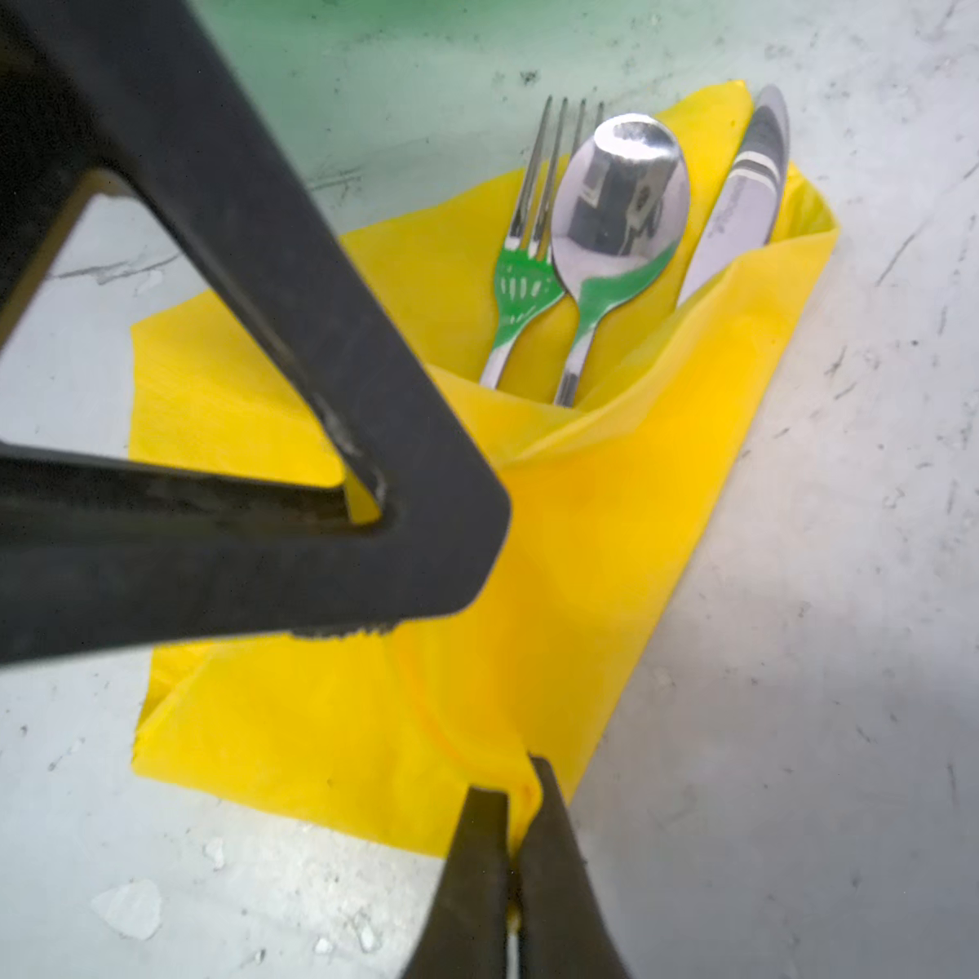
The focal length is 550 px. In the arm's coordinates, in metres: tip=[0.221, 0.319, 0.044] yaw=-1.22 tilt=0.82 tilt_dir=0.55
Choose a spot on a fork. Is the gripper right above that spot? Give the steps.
Fork: at (534, 221)
Spot straight below the gripper: (527, 763)
Offset right in the picture ≈ 0.006 m
Offset up in the picture ≈ 0.132 m
Picture right, in the arm's axes = (cos(yaw), sin(yaw)) = (cos(-1.22), sin(-1.22)) = (0.344, -0.939)
Picture up, in the arm's axes = (-sin(yaw), cos(yaw)) = (0.939, 0.344)
Move = offset right * picture right + offset up * picture up = 0.006 * (0.344, -0.939) + 0.132 * (0.939, 0.344) = (0.126, 0.040) m
Target = tip + move = (0.221, 0.319) + (0.126, 0.040) = (0.347, 0.359) m
Length of the move = sqrt(0.126^2 + 0.040^2) = 0.132 m
Lined up (within 0.02 m)? 0.132 >= 0.02, so no
